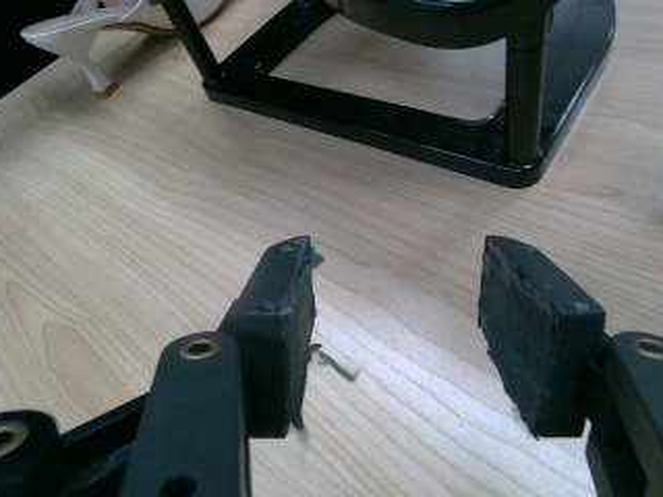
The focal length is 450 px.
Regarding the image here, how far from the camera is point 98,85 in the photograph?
16.76 inches

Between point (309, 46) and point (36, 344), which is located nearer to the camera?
point (36, 344)

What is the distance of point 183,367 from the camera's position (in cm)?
6.7

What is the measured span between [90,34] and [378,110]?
27.8cm

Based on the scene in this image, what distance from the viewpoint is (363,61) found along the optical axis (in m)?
0.336

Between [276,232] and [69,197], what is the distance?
0.184 m

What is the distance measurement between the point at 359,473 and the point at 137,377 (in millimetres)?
125

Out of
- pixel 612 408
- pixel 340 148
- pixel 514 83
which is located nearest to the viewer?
pixel 612 408

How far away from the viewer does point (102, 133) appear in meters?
0.385

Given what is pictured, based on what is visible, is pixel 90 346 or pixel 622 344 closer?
pixel 622 344

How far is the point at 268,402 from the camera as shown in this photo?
77 millimetres

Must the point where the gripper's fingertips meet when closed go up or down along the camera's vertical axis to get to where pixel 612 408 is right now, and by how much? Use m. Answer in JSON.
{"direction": "down", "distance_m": 0.017}

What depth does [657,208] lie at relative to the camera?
20.0cm

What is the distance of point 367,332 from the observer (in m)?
0.209

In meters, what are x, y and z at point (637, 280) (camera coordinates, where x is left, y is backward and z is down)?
(-0.131, -0.184, 0.014)

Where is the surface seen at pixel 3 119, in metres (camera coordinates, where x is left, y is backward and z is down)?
(0.317, -0.455, -0.126)

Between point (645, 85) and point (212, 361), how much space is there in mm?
286

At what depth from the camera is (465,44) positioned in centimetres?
17.0

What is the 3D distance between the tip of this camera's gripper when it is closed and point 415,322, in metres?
0.100

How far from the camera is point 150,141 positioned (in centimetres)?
35.6

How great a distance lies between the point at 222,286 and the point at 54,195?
0.189 meters

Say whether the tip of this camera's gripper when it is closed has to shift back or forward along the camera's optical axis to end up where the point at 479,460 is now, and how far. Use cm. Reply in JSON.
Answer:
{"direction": "forward", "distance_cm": 5.3}

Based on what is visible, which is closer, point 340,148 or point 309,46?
point 340,148

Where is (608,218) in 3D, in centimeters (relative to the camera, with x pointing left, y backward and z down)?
(-13.1, -20.4, -1.4)

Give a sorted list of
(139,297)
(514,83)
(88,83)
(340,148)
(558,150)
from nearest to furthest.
(514,83) < (558,150) < (139,297) < (340,148) < (88,83)

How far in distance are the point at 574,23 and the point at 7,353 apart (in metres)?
0.395

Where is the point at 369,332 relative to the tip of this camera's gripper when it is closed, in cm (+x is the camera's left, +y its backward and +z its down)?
(-0.2, -9.7, 3.2)
